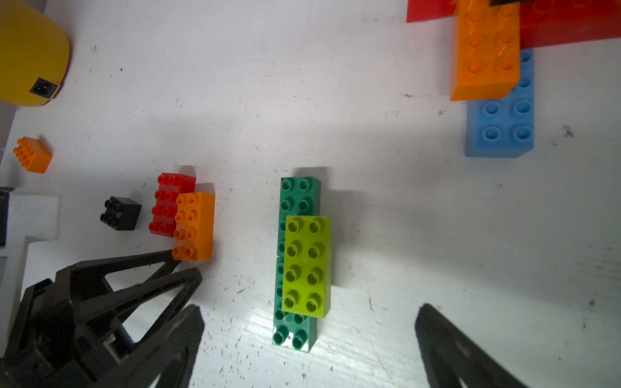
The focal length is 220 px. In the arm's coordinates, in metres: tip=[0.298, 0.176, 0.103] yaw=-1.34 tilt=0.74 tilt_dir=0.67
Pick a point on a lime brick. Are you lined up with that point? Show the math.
Lime brick: pixel (307, 265)
Where the gripper would land if lowered straight down: (350, 279)
Error right in the picture ≈ -0.023 m
Error up in the picture ≈ 0.014 m
Picture right, in the arm's axes = (cos(yaw), sin(yaw)) = (cos(-1.34), sin(-1.34)) = (0.229, -0.973)
Picture up, in the arm's axes = (-sin(yaw), cos(yaw)) = (0.973, 0.229)
Move = error right · picture right + error up · picture up = -0.023 · (0.229, -0.973) + 0.014 · (0.973, 0.229) = (0.008, 0.026) m
Target = tip + move = (0.298, 0.176) + (0.008, 0.026) = (0.306, 0.202) m
Length of the move = √(0.008² + 0.026²) = 0.027 m
Lined up (within 0.02 m)? 0.027 ≥ 0.02, so no
